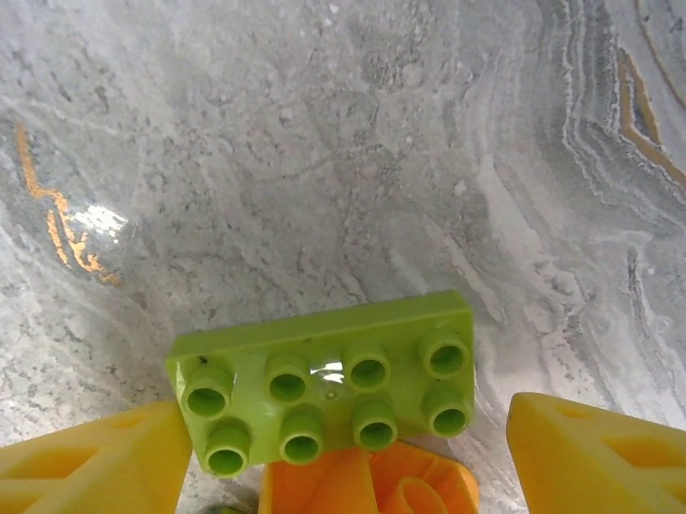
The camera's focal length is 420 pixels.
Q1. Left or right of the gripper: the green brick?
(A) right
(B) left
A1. (B) left

